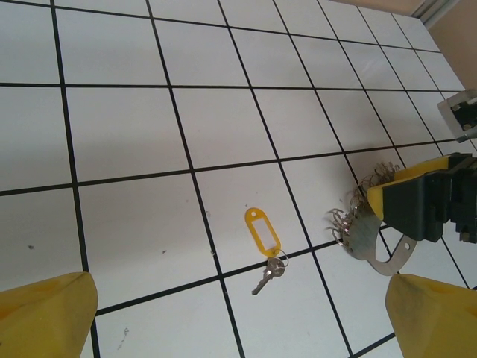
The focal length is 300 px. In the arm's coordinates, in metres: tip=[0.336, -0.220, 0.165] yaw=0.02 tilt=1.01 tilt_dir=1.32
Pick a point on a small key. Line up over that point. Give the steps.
Small key: pixel (276, 266)
Spot straight below the gripper: (160, 316)
Error right in the picture ~ 0.099 m
Error up in the picture ~ 0.044 m
Picture right, in the arm's axes = (cos(yaw), sin(yaw)) = (cos(0.02), sin(0.02)) = (1.000, 0.020)
Picture up, in the arm's axes = (-sin(yaw), cos(yaw)) = (-0.020, 1.000)
Move = error right * picture right + error up * picture up = 0.099 * (1.000, 0.020) + 0.044 * (-0.020, 1.000) = (0.098, 0.046) m
Goal = tip + move = (0.336, -0.220) + (0.098, 0.046) = (0.434, -0.174) m
Length of the move = sqrt(0.098**2 + 0.046**2) = 0.108 m
Lined up already (within 0.02 m)? 0.108 >= 0.02, so no
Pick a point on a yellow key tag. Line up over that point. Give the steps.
Yellow key tag: pixel (265, 238)
Spot straight below the gripper: (160, 316)
Error right in the picture ~ 0.089 m
Error up in the picture ~ 0.070 m
Picture right, in the arm's axes = (cos(yaw), sin(yaw)) = (cos(0.02), sin(0.02)) = (1.000, 0.020)
Picture up, in the arm's axes = (-sin(yaw), cos(yaw)) = (-0.020, 1.000)
Move = error right * picture right + error up * picture up = 0.089 * (1.000, 0.020) + 0.070 * (-0.020, 1.000) = (0.088, 0.072) m
Goal = tip + move = (0.336, -0.220) + (0.088, 0.072) = (0.424, -0.148) m
Length of the move = sqrt(0.088**2 + 0.072**2) = 0.114 m
Lined up already (within 0.02 m)? 0.114 >= 0.02, so no
